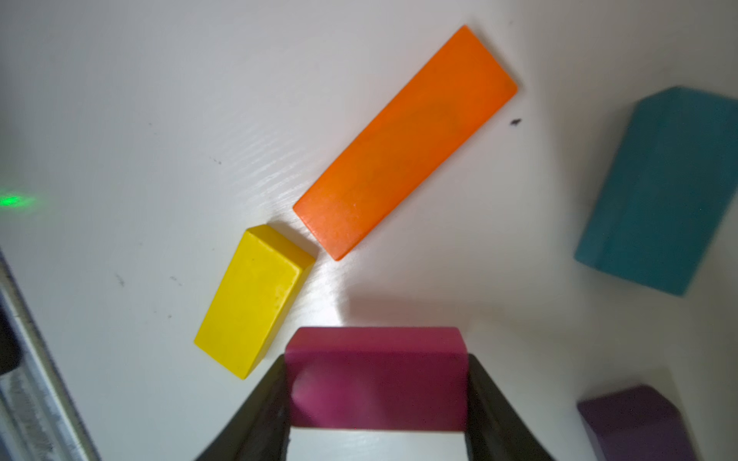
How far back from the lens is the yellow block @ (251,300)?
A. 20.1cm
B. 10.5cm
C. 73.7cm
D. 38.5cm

B

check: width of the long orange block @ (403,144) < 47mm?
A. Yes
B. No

A

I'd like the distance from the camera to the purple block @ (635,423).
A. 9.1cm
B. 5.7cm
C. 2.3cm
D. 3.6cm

A

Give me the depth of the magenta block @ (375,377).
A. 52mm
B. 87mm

B

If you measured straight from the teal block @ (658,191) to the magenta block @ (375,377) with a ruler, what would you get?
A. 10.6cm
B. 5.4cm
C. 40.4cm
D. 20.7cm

A

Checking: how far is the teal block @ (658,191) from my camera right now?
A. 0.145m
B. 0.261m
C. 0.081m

C

